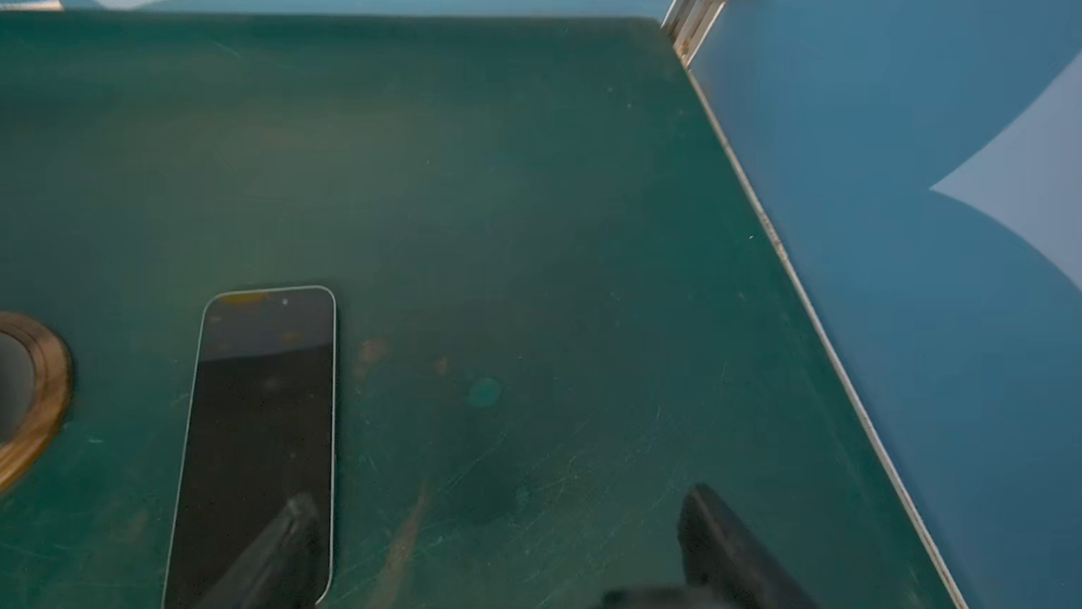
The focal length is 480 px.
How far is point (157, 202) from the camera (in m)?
0.301
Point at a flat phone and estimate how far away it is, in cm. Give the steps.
Location: (255, 443)
Edges: (183, 454), (335, 458)
Apparent size = √((335 − 183)² + (458 − 454)²) = 152 px
Actual size ≈ 7.3 cm
Distance from the camera = focal length × actual size / apparent size = 480 × 7.3 / 152 = 23.1 cm
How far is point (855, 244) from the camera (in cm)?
34.1
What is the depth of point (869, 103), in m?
0.329
